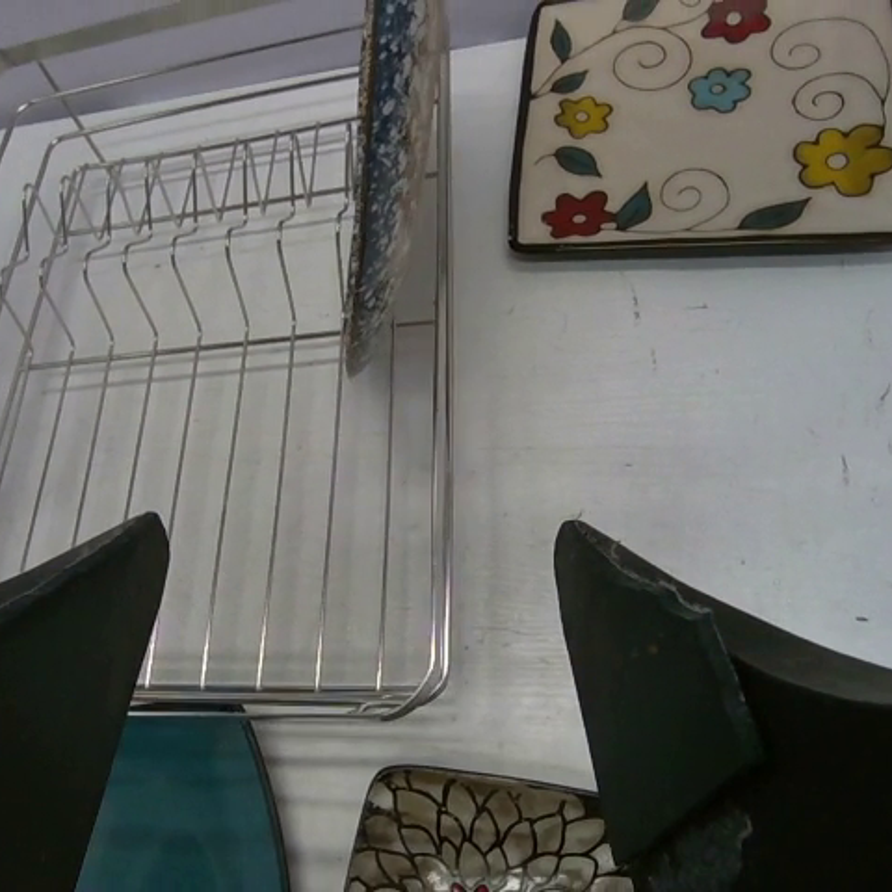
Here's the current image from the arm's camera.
To tow the rack at (142, 361) toward the nearer side edge of the picture, do you pull it right?
A. yes B. no
Answer: B
If the left and right halves of the photo were swapped, would the part of the rack at (142, 361) end up in the left half?
A. yes B. no
Answer: B
